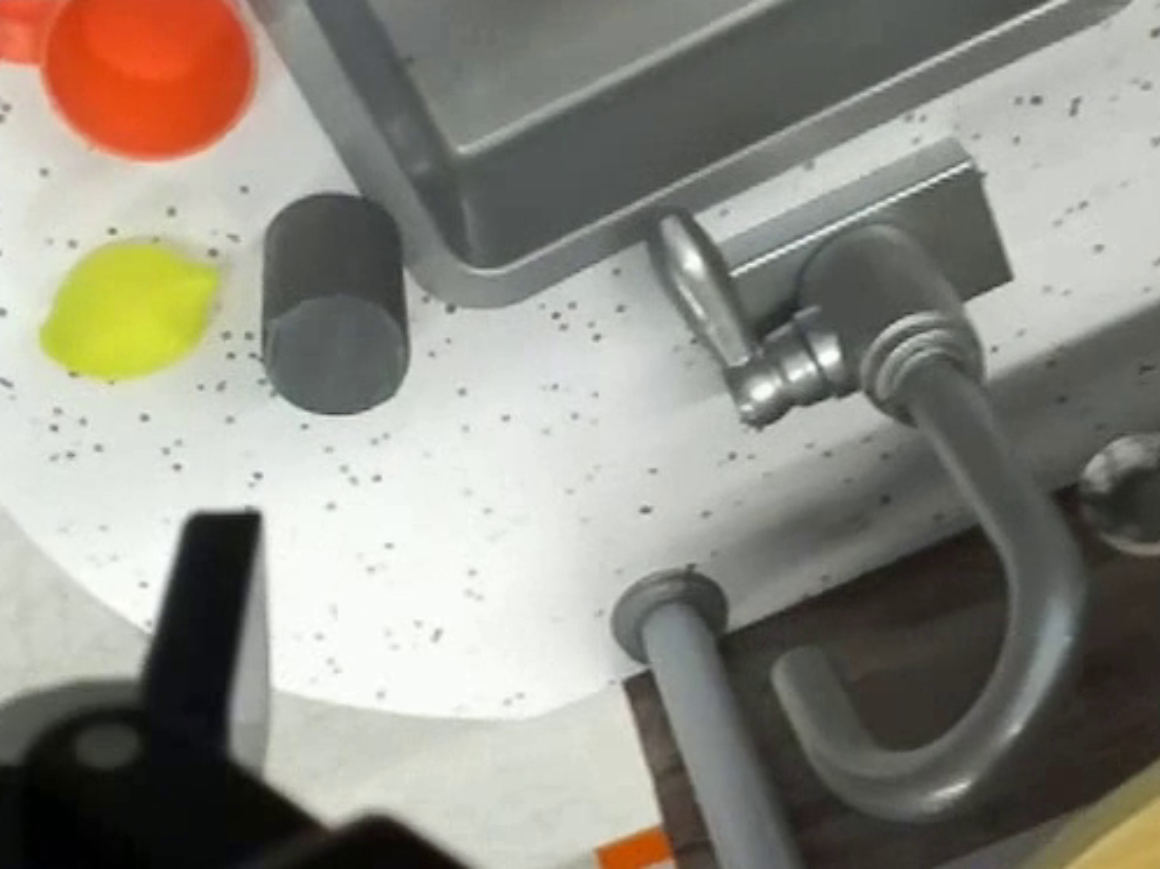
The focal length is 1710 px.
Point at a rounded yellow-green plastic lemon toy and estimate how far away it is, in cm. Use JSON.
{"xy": [129, 306], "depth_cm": 52.2}
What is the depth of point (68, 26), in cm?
45.2
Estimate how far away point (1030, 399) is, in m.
0.579
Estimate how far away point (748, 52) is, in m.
0.549
